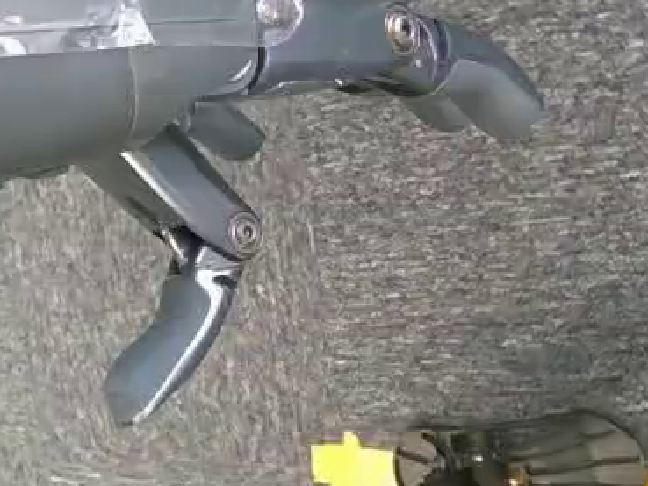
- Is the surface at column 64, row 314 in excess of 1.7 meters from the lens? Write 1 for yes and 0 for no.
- 0
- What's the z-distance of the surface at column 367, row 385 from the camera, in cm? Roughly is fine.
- ~61 centimeters.
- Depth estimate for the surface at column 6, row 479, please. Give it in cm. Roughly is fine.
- ~85 centimeters.
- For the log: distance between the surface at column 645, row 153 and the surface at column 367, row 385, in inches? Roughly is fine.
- ~11 inches.
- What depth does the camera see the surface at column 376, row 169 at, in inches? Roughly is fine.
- ~23 inches.
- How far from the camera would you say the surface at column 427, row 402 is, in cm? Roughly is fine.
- ~59 centimeters.
